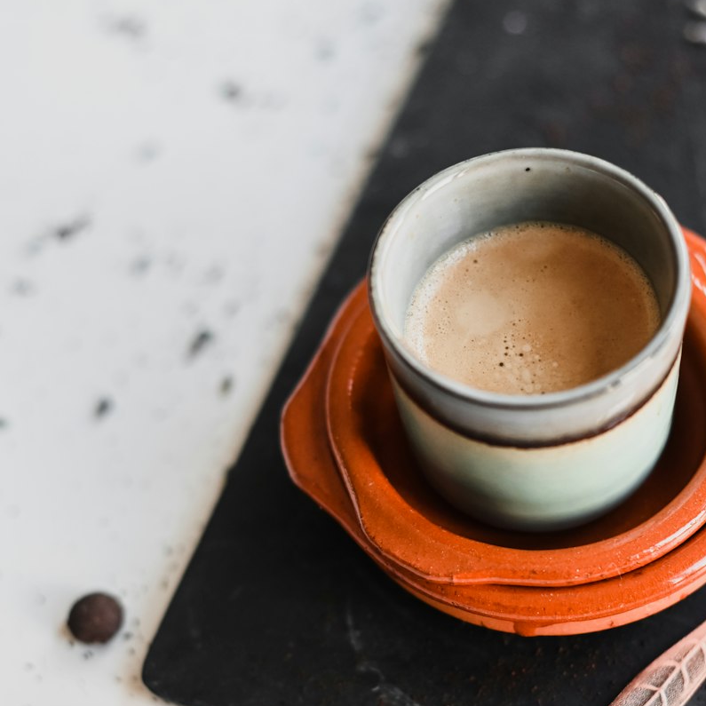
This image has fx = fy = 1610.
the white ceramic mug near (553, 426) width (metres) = 0.070
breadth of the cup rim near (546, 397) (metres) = 0.071
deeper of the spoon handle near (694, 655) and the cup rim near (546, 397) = spoon handle
